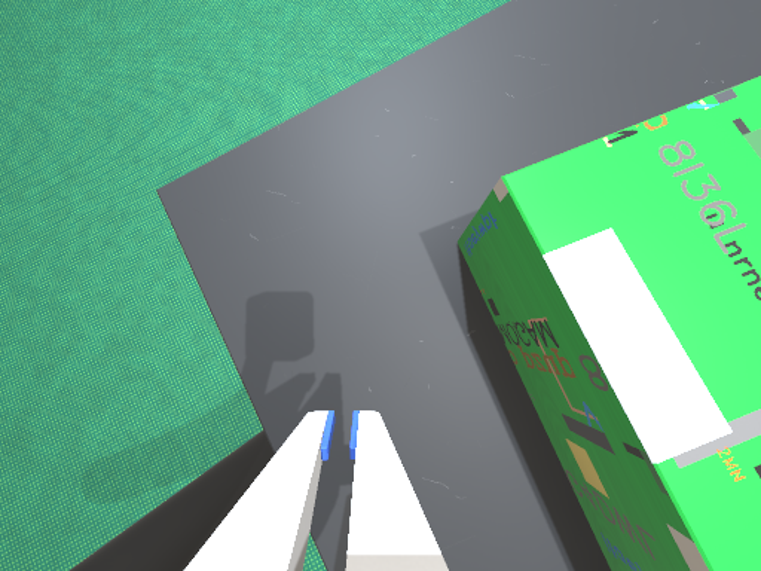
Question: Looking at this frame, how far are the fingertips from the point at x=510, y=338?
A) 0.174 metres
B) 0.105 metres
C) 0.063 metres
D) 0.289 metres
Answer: B

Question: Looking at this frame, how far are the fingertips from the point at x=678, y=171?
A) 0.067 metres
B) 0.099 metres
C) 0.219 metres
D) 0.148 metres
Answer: D

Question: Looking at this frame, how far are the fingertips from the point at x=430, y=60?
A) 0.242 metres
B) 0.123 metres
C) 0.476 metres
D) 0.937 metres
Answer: A

